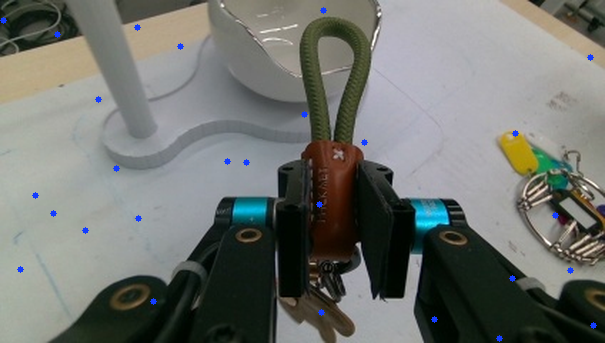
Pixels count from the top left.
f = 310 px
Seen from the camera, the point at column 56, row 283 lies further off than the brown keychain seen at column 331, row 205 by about 10.0 centimeters.
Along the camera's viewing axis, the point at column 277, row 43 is 28.8 centimeters out.
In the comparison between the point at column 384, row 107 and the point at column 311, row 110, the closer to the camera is the point at column 311, row 110.
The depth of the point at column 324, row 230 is 8.6 centimeters.
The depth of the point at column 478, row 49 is 40.8 centimeters.
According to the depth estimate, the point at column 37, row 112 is 24.3 centimeters from the camera.
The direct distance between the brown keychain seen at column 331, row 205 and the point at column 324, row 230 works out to 0.7 centimeters.
